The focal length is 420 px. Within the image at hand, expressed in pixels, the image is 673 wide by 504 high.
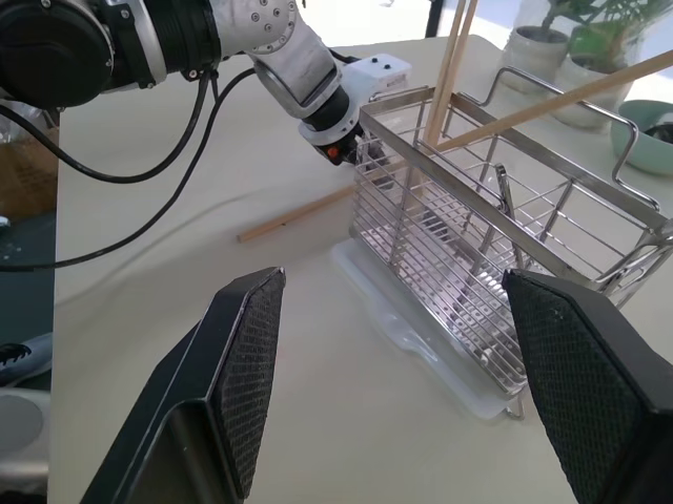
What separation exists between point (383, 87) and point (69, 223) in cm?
32.0

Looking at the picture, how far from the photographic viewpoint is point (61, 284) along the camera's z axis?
0.344 meters

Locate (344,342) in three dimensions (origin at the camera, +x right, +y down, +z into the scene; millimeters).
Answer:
(10, 71, 322)

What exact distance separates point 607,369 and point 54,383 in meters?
0.336

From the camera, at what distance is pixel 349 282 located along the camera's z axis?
365 millimetres

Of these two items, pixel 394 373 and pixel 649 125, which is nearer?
pixel 394 373

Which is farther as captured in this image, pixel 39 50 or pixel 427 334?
pixel 427 334

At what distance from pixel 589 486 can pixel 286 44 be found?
0.324m

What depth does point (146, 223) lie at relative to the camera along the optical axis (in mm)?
397

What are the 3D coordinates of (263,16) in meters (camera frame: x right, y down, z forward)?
(-0.048, -0.164, 0.286)

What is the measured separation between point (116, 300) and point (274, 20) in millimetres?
249

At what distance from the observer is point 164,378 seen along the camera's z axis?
6.2 centimetres

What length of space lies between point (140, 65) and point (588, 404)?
0.290 meters

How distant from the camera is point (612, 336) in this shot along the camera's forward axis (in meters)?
0.066

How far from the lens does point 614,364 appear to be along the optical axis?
2.41 inches

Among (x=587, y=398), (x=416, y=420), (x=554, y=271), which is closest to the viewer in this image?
(x=587, y=398)

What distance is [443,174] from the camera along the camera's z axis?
0.251 meters

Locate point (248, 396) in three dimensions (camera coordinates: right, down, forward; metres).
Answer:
(-0.014, 0.025, 0.071)

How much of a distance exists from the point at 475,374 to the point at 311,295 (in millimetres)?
143

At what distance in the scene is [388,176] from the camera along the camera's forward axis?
32.8 centimetres

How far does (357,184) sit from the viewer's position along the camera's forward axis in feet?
1.165

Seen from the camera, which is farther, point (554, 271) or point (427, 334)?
point (427, 334)

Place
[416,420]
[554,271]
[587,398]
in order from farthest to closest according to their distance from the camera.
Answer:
[416,420] → [554,271] → [587,398]
